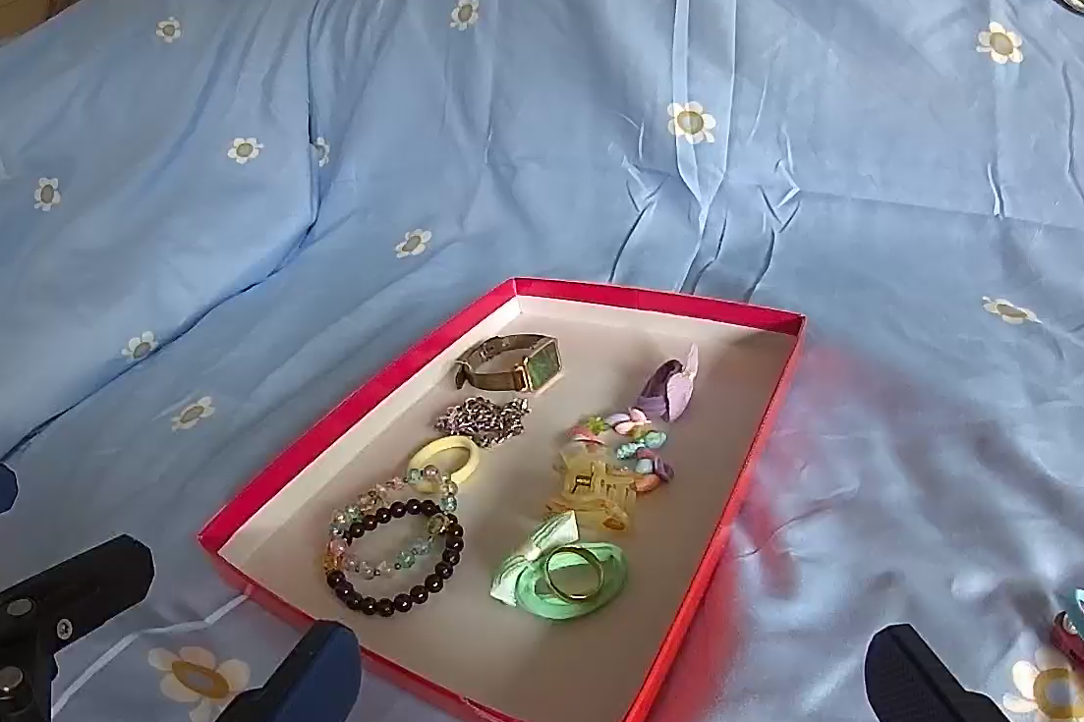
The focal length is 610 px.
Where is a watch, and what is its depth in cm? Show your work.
Pixel: (514, 363)
Edge pixels: (455, 364), (561, 364)
Apparent size = 561 - 455 = 106 px
Actual size ~ 6.6 cm
Distance from the camera = focal length * actual size / apparent size = 610 * 6.6 / 106 = 38.0 cm
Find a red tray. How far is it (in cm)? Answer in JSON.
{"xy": [684, 613], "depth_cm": 19.5}
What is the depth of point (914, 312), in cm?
37.0
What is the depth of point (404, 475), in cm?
28.2
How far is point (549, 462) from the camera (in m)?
0.296
